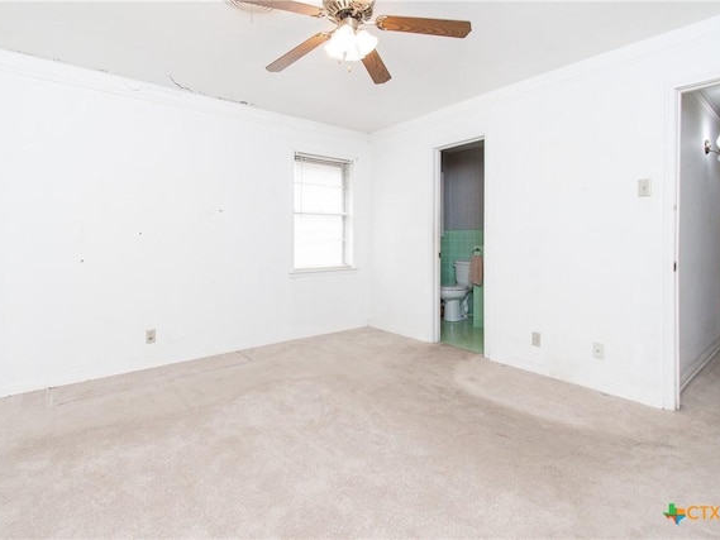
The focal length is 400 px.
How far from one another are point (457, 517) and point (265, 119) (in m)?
3.61

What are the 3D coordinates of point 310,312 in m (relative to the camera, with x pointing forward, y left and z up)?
(4.33, 0.53, -0.46)

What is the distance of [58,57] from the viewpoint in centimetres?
277

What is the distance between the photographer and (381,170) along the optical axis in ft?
15.1

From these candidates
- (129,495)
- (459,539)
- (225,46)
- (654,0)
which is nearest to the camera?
(459,539)

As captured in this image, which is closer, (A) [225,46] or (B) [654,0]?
(B) [654,0]

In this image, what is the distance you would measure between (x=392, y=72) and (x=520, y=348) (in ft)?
7.81

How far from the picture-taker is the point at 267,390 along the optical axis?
282 cm

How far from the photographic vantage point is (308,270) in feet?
14.1

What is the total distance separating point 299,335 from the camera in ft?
13.9

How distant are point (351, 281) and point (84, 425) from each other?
2868 mm

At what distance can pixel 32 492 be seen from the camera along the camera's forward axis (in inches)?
66.8

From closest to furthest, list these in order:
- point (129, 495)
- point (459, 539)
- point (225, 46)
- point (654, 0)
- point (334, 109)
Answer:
1. point (459, 539)
2. point (129, 495)
3. point (654, 0)
4. point (225, 46)
5. point (334, 109)

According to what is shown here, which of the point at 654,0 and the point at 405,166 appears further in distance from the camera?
the point at 405,166

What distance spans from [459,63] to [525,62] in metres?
0.46

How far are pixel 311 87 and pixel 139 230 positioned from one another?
181cm

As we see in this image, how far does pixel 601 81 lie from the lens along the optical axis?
8.85 ft

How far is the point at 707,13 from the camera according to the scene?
2.16 m

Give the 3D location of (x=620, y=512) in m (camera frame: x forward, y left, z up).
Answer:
(1.51, -1.00, -0.93)

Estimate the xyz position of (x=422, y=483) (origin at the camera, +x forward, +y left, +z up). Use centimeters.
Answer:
(172, -27, -92)

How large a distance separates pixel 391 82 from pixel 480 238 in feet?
8.35

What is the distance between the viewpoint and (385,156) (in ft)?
14.9

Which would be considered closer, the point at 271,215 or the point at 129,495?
the point at 129,495
